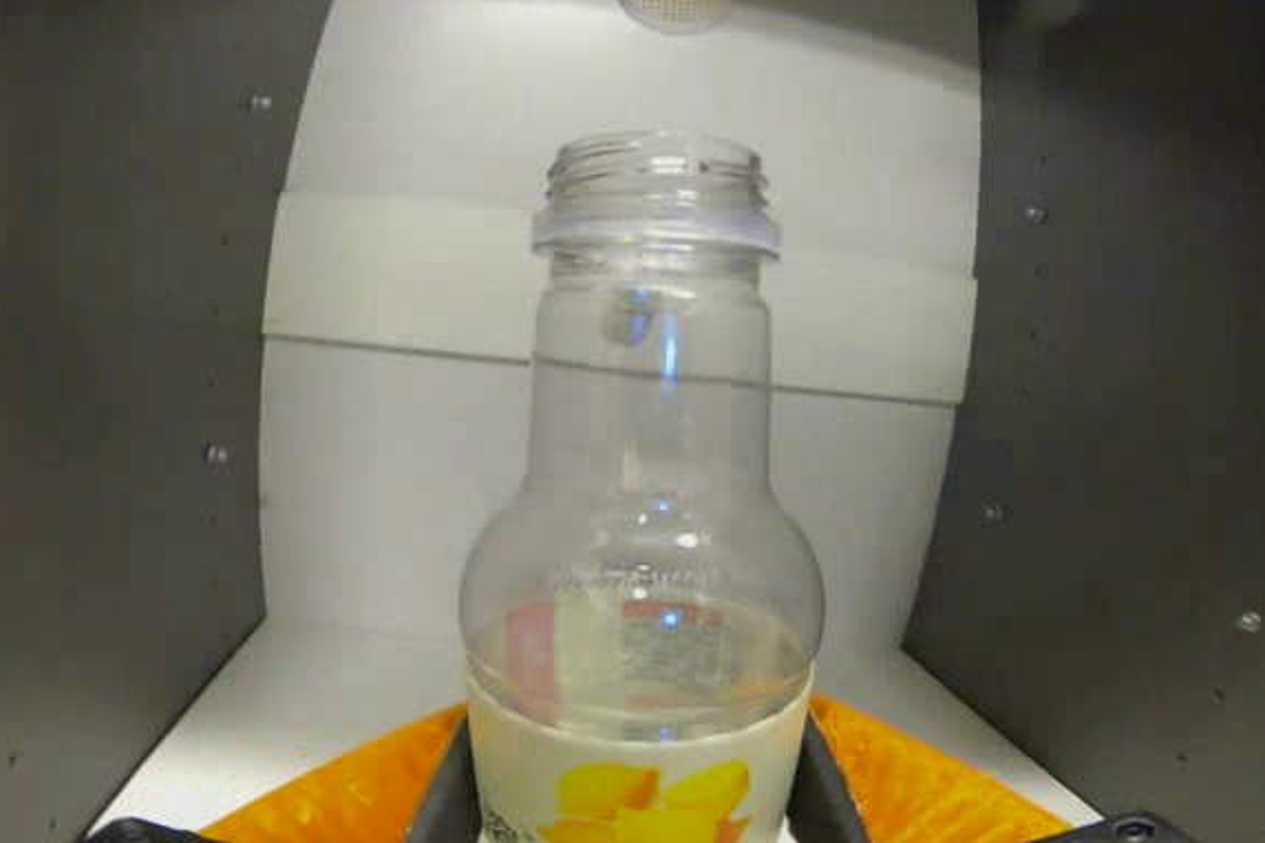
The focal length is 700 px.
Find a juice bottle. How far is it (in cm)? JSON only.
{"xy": [641, 652], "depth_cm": 8.2}
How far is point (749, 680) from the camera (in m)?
0.08
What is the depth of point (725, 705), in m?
0.08
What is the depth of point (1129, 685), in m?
0.17
